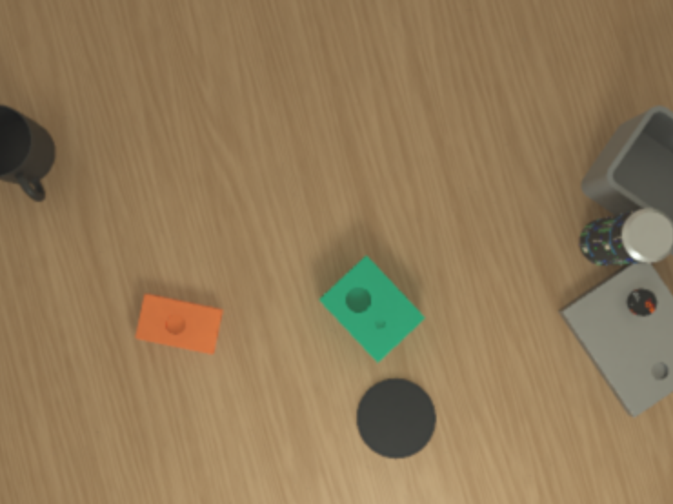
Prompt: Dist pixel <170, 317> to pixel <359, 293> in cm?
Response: ~21.5 cm

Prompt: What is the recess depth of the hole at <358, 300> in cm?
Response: ~1.4 cm

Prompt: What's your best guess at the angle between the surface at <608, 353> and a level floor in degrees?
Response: ~0 degrees

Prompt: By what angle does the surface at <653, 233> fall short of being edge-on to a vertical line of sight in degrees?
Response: ~90 degrees

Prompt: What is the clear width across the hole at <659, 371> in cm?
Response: ~2.0 cm

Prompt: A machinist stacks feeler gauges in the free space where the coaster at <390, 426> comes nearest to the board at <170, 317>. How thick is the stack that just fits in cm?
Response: ~17.4 cm

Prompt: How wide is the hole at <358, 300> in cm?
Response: ~2.8 cm

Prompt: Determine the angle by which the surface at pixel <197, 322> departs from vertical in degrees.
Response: ~90 degrees

